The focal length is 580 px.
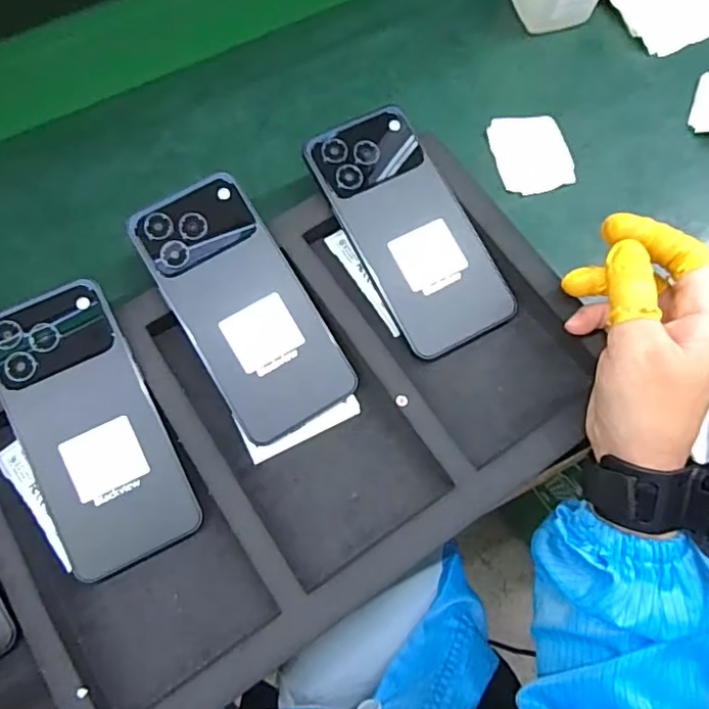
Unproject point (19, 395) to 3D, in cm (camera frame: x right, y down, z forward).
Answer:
(-19.1, 2.4, 31.0)

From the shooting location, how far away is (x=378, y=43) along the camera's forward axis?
461mm

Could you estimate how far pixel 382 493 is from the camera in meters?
0.343

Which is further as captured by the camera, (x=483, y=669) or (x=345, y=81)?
(x=483, y=669)

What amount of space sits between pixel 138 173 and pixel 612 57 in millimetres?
376

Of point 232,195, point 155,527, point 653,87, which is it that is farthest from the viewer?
point 653,87

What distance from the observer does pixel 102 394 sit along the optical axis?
1.055 feet

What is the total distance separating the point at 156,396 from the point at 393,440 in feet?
0.470

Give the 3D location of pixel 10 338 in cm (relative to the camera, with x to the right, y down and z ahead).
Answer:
(-19.9, -0.9, 31.4)

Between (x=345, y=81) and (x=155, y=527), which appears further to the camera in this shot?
(x=345, y=81)

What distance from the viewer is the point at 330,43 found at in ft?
1.507

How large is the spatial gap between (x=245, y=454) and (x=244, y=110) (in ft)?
0.861

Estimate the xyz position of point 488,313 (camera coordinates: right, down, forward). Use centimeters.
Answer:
(8.2, -2.6, 37.7)

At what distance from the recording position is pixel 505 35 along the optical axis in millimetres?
477

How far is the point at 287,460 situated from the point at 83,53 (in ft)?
1.155

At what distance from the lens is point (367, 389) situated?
360mm

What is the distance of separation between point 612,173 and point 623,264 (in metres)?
0.159

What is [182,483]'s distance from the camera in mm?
322

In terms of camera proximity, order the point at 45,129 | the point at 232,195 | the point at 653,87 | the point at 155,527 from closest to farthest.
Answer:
the point at 155,527
the point at 232,195
the point at 45,129
the point at 653,87

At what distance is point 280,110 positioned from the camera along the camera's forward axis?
0.436 m

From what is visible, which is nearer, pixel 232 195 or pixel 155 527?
pixel 155 527

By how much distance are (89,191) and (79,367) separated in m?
0.144

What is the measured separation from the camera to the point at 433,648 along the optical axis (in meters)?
0.492
